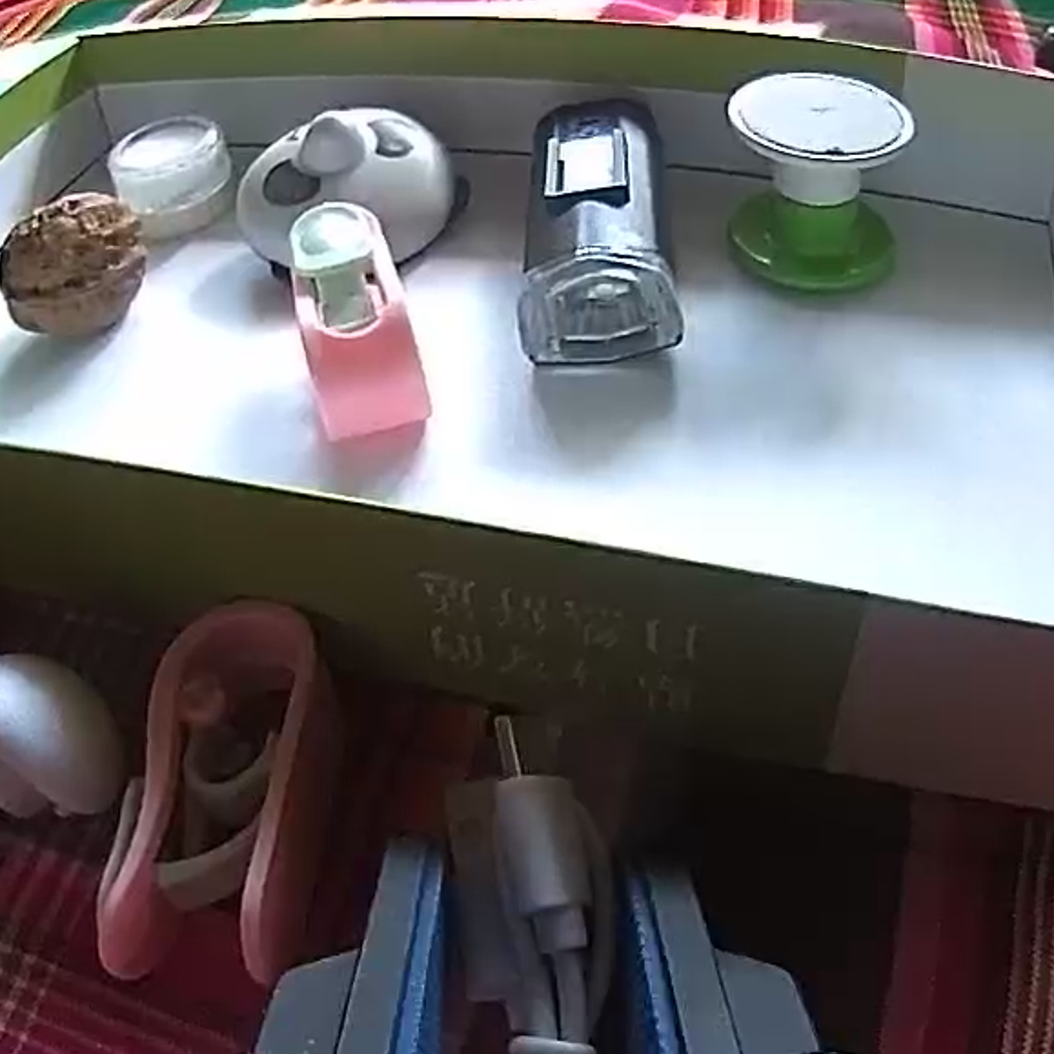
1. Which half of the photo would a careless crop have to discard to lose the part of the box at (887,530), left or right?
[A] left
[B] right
[B]
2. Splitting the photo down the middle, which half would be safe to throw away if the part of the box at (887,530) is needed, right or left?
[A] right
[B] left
[B]
